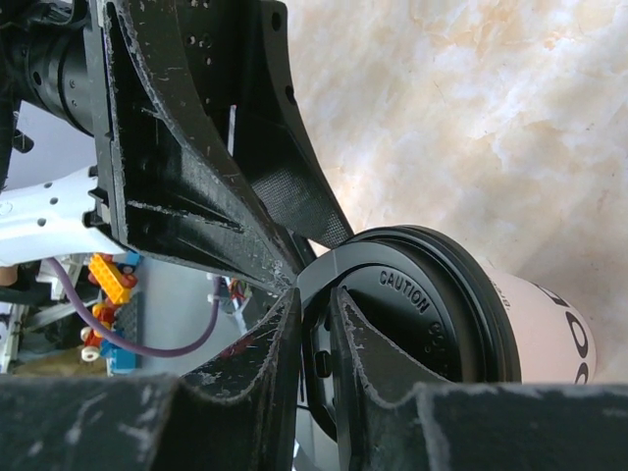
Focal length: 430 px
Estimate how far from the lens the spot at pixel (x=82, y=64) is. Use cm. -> 18.2cm
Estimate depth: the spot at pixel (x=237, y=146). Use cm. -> 21.0cm
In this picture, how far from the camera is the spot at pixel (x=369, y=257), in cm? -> 14.1cm
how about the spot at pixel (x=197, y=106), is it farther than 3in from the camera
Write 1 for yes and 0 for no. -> 1
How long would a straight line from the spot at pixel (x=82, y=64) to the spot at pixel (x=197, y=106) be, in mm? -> 69mm
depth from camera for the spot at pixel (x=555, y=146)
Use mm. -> 215mm
